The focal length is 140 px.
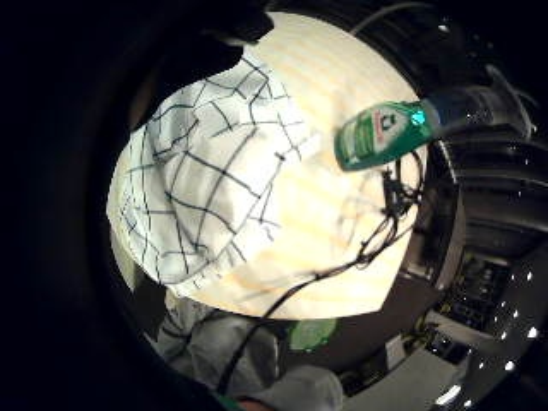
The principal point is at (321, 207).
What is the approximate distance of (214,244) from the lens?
0.169 metres

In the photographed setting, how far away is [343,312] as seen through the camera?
321 millimetres

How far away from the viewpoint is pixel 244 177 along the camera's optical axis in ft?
0.527

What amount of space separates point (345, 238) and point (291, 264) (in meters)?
0.116

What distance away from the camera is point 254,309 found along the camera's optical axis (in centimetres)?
21.0

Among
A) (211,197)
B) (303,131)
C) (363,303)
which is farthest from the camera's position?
(363,303)

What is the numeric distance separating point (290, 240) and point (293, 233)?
0.043 ft

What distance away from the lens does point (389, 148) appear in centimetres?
15.1

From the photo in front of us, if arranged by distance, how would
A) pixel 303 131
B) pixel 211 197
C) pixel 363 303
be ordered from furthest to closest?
pixel 363 303
pixel 303 131
pixel 211 197

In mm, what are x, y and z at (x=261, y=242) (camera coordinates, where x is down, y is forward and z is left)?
(56, 206, 96)

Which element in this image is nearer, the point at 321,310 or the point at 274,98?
the point at 274,98

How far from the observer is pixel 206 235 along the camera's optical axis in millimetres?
160

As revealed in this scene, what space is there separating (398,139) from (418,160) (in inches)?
13.60

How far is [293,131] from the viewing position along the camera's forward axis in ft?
0.694

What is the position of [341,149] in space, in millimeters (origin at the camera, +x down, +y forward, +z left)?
(-100, 231, -35)

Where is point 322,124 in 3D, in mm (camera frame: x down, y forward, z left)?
(-156, 234, -3)

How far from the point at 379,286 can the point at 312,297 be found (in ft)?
0.772

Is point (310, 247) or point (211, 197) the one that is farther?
point (310, 247)

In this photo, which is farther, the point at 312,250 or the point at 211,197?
the point at 312,250

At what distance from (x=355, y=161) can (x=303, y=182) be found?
0.299 feet

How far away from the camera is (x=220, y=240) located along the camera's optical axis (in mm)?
171

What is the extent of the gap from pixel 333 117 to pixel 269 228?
9.44 inches

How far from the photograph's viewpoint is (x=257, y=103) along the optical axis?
177 millimetres
